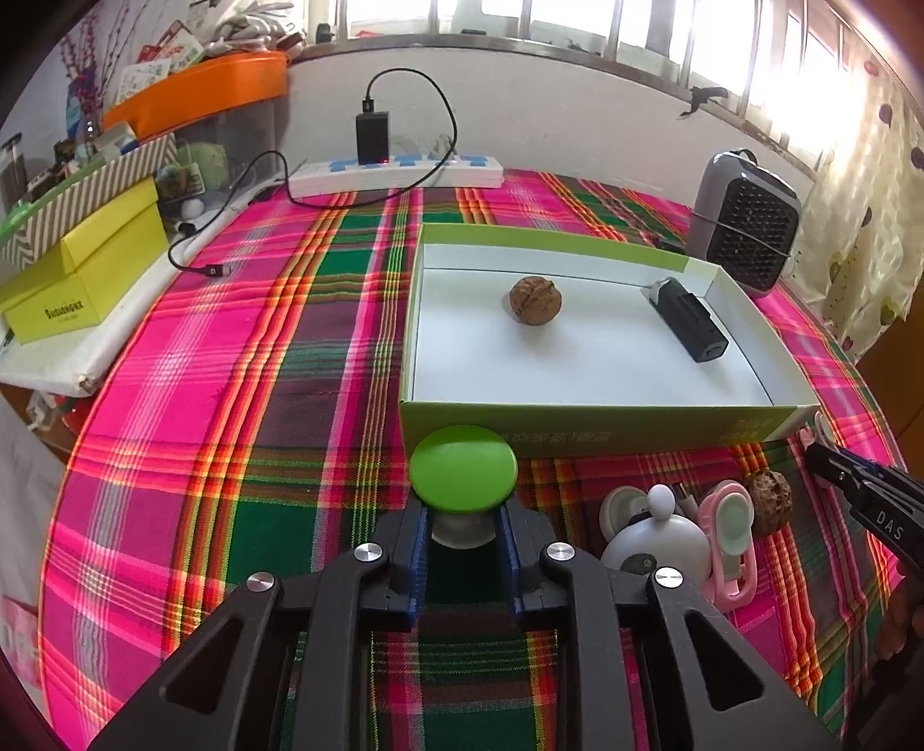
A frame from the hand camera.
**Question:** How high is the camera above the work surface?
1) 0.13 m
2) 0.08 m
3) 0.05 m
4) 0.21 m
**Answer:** 1)

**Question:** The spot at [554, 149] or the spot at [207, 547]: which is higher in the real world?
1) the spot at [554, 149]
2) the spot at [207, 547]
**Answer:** 1)

